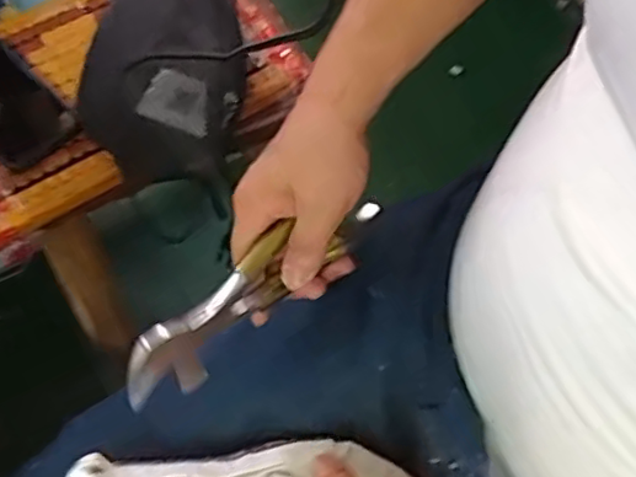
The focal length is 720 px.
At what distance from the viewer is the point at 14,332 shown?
1068mm

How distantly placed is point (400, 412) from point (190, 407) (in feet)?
0.428

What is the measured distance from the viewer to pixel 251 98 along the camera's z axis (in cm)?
68.4

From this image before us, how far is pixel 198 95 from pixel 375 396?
31.3 centimetres

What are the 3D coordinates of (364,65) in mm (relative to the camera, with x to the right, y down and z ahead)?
(28, -103, 432)

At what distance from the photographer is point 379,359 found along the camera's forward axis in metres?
0.456

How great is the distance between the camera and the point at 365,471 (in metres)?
0.440

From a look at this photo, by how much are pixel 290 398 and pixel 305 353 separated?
1.20 inches

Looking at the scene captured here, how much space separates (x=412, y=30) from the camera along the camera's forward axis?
0.437m

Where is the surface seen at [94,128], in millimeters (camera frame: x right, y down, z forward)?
(-202, -99, 651)

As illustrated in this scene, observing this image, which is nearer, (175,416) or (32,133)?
(175,416)

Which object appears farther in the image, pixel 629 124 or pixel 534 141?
pixel 534 141

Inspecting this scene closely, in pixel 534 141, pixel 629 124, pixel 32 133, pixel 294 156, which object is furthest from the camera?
pixel 32 133

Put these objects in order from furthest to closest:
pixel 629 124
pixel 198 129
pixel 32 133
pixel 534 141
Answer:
pixel 32 133 → pixel 198 129 → pixel 534 141 → pixel 629 124

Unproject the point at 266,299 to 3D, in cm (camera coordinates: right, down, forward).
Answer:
(-3.2, 3.8, 45.0)

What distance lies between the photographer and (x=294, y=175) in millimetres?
426

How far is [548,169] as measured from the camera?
35.0cm

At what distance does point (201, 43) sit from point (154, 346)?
1.153 ft

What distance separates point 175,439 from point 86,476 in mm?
55

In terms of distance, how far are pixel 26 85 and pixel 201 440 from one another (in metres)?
1.031

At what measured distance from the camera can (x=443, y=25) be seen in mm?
453

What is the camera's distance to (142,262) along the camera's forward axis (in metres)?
0.925

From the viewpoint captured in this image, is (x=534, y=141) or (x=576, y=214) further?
(x=534, y=141)
